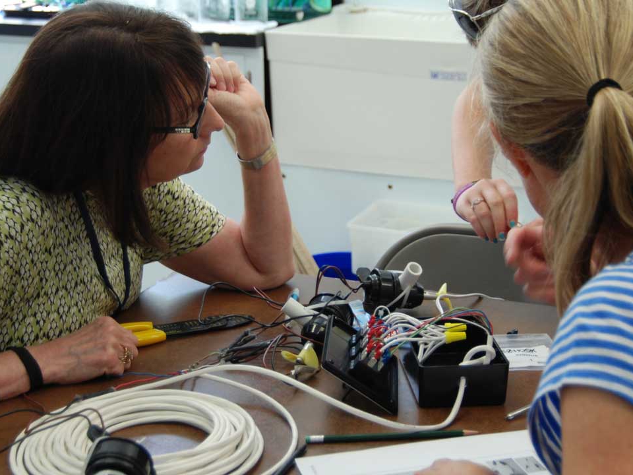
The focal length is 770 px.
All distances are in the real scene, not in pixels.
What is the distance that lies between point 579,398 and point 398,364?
1.99ft

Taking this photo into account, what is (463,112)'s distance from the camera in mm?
1858

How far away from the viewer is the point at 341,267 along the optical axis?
9.71 feet

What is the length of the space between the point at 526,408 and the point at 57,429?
651 millimetres

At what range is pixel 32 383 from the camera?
116cm

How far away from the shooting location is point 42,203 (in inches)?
49.8

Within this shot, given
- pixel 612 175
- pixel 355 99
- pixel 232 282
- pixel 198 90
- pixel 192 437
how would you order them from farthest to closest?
pixel 355 99, pixel 232 282, pixel 198 90, pixel 192 437, pixel 612 175

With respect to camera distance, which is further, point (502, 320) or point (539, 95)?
point (502, 320)

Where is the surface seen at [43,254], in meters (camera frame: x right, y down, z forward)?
(-0.45, 0.03, 1.27)

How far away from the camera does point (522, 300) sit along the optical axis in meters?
1.80

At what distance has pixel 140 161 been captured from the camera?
1302 millimetres

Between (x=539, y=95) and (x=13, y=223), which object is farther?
(x=13, y=223)

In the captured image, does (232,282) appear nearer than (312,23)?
Yes

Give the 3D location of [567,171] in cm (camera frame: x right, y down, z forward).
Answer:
(27, -7, 83)

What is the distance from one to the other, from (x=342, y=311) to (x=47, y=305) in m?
0.50

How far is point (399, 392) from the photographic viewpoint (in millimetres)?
1149

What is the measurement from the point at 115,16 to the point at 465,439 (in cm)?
87

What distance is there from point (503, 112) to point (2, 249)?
76 cm

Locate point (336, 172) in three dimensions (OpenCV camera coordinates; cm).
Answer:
(8, -26, 310)

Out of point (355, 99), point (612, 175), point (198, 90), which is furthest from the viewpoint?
point (355, 99)

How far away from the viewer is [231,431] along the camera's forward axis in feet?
3.28

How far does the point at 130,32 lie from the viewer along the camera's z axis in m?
1.26

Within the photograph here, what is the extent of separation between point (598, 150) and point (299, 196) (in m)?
2.45
